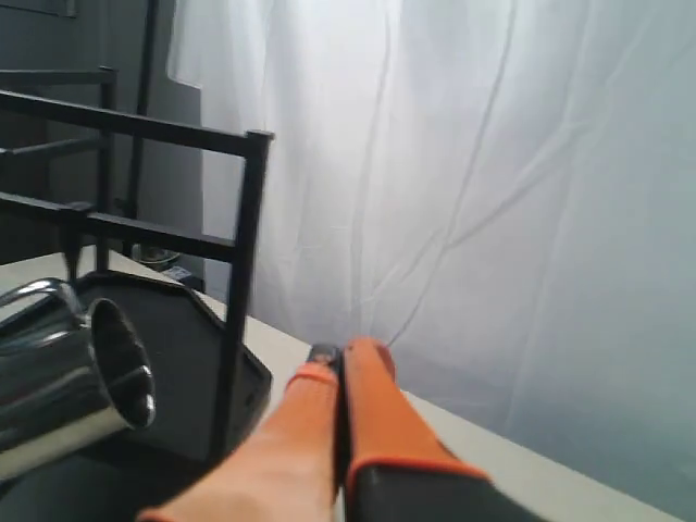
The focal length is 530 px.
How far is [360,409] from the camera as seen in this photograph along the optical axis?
0.09 m

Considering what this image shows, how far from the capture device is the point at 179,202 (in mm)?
1219

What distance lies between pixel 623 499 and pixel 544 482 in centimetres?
8.9

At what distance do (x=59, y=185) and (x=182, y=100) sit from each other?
34.79 inches

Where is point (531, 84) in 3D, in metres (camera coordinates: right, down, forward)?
(0.227, -0.192, 0.666)

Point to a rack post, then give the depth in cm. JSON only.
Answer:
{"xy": [241, 283], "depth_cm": 29.8}

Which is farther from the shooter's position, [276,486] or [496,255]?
[496,255]

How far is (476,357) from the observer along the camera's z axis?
797mm

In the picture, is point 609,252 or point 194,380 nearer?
point 194,380

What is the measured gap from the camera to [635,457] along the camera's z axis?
689 millimetres

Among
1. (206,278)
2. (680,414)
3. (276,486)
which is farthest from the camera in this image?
(206,278)

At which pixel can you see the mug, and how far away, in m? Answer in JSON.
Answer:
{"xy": [60, 375], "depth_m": 0.285}

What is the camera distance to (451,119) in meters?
0.74

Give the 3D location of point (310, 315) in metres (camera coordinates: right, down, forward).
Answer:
(-0.067, 0.141, 0.987)

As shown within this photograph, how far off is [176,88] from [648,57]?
0.94 metres

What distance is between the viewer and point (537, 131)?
0.68 meters

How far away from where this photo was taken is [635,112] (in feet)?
2.00

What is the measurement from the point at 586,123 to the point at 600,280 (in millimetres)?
193

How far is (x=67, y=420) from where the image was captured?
11.16 inches
